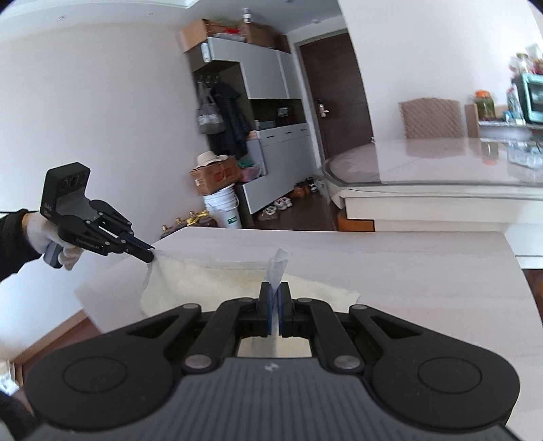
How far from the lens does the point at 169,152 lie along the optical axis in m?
2.100

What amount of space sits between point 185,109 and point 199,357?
2.601m

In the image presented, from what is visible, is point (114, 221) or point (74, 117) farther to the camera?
point (74, 117)

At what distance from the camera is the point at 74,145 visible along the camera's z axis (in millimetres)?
1393

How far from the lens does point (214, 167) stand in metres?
2.210

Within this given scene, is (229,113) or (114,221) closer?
(114,221)

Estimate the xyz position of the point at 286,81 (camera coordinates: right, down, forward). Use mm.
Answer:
(190, -1980, 2956)

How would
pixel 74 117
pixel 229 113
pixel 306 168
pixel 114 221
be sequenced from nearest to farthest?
pixel 114 221
pixel 74 117
pixel 229 113
pixel 306 168

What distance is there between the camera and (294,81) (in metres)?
3.093

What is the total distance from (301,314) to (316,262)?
0.295 meters

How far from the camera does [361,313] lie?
3.27 inches

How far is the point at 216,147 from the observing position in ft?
8.212

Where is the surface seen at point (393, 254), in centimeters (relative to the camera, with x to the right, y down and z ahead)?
(18.0, 3.8, 34.4)

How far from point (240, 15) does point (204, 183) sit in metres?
2.120

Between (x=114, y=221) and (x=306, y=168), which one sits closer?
(x=114, y=221)

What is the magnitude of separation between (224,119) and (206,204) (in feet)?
3.021

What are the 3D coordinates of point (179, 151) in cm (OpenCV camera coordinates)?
(-87.8, -73.6, 218.2)

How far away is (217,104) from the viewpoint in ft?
7.857

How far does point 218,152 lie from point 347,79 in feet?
6.879

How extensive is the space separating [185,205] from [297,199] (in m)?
1.370

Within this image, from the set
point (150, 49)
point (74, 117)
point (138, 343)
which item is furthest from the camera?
point (150, 49)

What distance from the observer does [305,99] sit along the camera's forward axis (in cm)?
329.4

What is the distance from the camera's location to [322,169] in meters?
0.574
